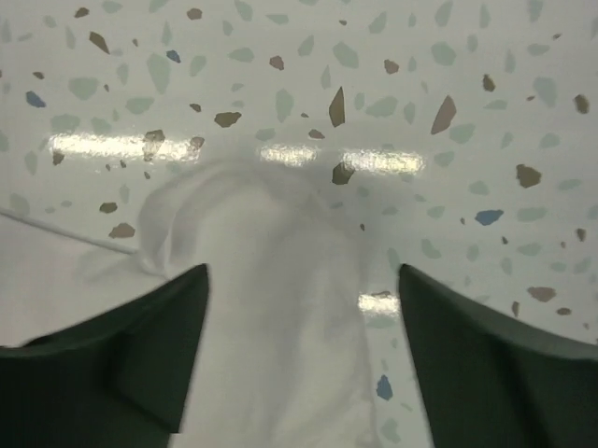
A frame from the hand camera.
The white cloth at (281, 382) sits 18 cm from the gripper's fingertips.
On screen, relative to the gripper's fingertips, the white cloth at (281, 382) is lower.
